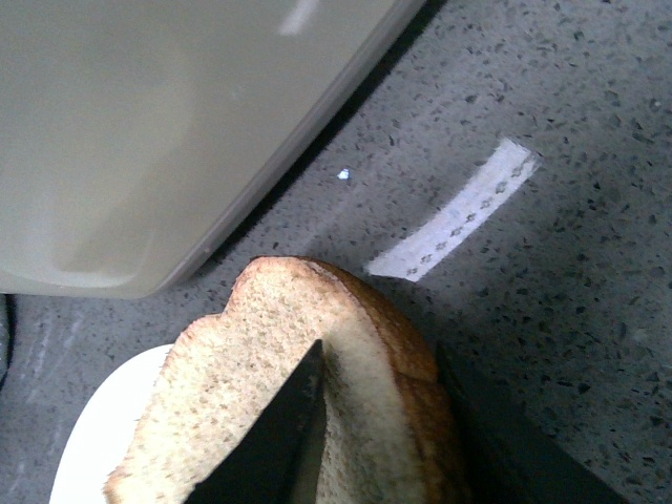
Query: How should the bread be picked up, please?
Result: Gently, without squashing it.
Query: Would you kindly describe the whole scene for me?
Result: A piece of bread with a brown crust rests over a round white item, which looks like a plate, on a dark speckled surface. A large, smooth, pale object with a rounded corner stands at the upper left, and a short pale strip shows on the surface beyond the bread. Dark, blurry shapes cover part of the bread near the bottom.
Query: is the spot at pixel <437, 272> more distant from the lens than the spot at pixel <233, 221>
(yes/no)
Result: No.
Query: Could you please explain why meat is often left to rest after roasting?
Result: Resting helps the meat hold on to more of its juices when it is carved.
Query: how far away is the spot at pixel <489, 243> from the camera in this shot
Use mm. A rough figure will do. Leave out the unit.
Result: 119
Query: Which is closest to the camera between the short pale strip at <458, 223> and the spot at pixel <102, 328>?
Result: short pale strip at <458, 223>
Query: Find the distance between the spot at pixel <352, 254> and the camera. Use mm. A rough figure will do. Leave out the unit.
Result: 142
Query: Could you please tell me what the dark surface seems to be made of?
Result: It looks like speckled stone, or a material made to resemble it.
